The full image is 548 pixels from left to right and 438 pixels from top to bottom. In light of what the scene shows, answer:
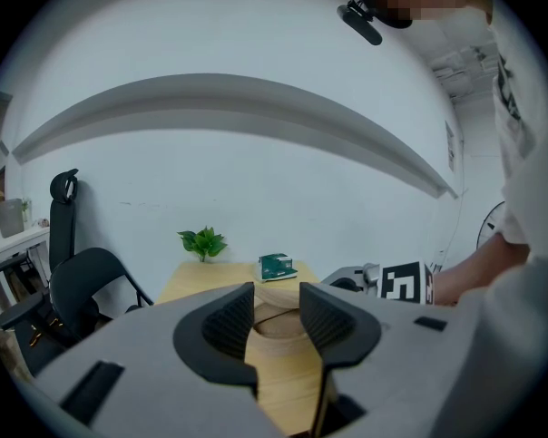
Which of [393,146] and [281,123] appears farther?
[393,146]

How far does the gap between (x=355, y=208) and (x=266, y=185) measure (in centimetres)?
52.9

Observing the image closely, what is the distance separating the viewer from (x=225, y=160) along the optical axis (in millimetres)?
537

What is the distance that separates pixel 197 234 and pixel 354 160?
0.876m

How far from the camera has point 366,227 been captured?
774mm

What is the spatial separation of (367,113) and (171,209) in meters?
0.989

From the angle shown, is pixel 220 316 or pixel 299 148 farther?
pixel 299 148

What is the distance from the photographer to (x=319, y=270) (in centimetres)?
76.0

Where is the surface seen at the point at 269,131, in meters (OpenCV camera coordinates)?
(-0.024, -0.387, 0.545)

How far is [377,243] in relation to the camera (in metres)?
0.834

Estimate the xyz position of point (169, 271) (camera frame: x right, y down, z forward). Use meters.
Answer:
(-0.532, 0.269, 0.580)

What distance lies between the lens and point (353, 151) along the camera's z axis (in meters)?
0.647

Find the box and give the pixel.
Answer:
(276, 326)

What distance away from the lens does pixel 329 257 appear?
2.473ft

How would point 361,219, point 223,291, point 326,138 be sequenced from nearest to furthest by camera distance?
point 223,291, point 326,138, point 361,219

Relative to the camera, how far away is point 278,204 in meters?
0.626

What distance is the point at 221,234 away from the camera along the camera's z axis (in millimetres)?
601

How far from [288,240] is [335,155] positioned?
0.505 metres
